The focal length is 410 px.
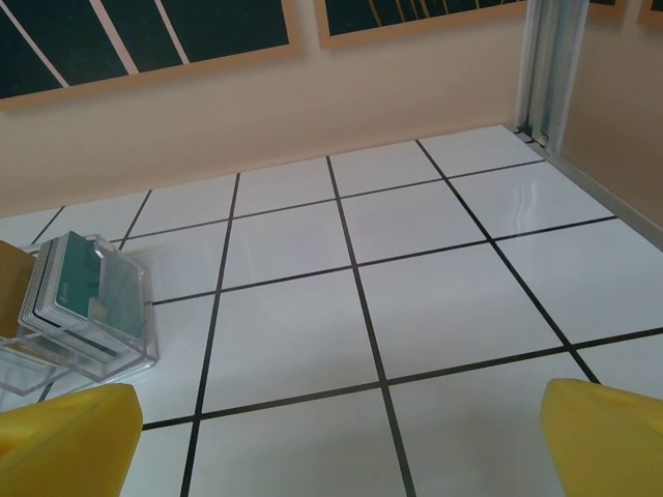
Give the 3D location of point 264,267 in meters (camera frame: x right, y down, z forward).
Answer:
(-0.050, 0.011, 0.310)

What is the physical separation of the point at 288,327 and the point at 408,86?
326mm

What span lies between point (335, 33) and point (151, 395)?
373 mm

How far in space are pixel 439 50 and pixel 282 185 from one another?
0.225 meters

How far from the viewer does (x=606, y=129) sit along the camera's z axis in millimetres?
380

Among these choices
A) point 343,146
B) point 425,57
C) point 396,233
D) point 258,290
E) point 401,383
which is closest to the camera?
point 401,383

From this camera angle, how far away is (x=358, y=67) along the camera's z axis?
1.436 ft

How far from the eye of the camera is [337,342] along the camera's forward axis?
0.242 metres

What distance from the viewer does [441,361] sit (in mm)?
220

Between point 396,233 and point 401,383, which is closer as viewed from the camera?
point 401,383

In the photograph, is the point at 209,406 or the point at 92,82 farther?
the point at 92,82

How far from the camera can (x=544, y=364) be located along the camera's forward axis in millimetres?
209

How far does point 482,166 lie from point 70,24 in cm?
41.5

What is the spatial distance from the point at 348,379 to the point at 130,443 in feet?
0.469

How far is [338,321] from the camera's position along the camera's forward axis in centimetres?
25.5

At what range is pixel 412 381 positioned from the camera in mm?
213

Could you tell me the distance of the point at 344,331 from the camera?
248 mm

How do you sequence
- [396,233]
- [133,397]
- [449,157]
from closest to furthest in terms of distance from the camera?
[133,397]
[396,233]
[449,157]

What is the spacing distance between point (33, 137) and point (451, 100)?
0.466m

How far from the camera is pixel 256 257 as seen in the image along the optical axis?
1.058 ft

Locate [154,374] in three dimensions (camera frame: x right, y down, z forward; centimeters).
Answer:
(-10.5, 7.2, 24.2)

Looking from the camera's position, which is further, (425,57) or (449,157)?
(425,57)

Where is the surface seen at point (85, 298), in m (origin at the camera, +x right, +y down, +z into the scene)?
(-0.145, 0.027, 0.239)
